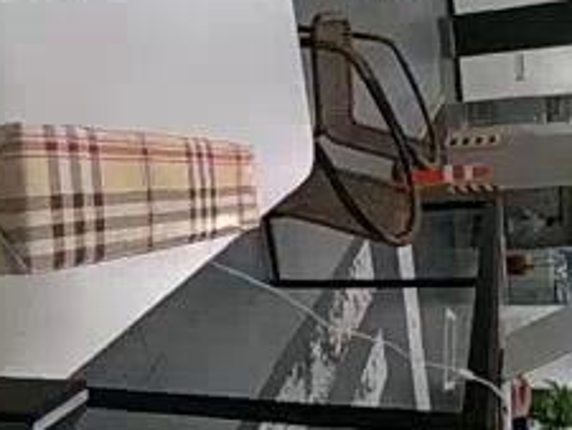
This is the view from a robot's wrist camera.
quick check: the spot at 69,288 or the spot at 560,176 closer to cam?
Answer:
the spot at 69,288
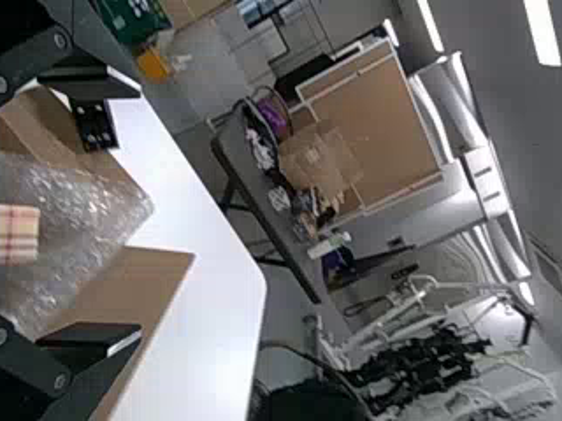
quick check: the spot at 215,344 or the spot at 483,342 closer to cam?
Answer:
the spot at 215,344
